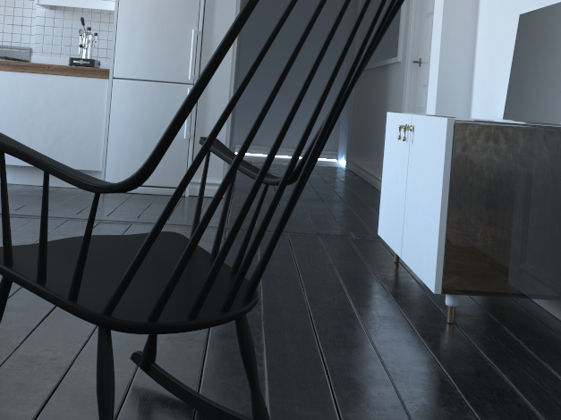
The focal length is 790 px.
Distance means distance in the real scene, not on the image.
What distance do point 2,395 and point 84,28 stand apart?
4337 mm

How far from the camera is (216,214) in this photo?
16.5ft

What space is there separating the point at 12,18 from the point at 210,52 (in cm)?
184

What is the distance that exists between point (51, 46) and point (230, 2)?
5.23 ft

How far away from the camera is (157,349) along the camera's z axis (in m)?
2.38

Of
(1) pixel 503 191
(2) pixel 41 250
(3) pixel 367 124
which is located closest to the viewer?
(2) pixel 41 250

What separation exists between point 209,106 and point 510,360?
3.72 metres

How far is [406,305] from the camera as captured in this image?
308cm

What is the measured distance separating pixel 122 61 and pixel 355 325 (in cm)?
351

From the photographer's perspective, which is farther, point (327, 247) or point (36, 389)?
point (327, 247)

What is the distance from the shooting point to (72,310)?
4.95 ft

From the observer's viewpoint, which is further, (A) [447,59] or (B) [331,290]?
(A) [447,59]

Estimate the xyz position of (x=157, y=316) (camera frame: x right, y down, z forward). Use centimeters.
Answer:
(-22, 19, 150)

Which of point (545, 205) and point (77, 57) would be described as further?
point (545, 205)

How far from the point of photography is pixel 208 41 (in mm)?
5711

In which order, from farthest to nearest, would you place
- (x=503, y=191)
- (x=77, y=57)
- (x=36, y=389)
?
(x=503, y=191)
(x=77, y=57)
(x=36, y=389)

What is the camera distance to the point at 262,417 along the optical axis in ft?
5.77

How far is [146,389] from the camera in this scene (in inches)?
81.8

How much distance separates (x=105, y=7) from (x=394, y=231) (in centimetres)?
340

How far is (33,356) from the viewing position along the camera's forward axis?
2.26 metres

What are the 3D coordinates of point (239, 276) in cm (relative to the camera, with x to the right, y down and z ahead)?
(-8, 13, 157)

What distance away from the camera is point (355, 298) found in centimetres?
314

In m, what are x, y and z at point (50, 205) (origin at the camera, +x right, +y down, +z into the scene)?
(-1.39, -0.03, 4.91)
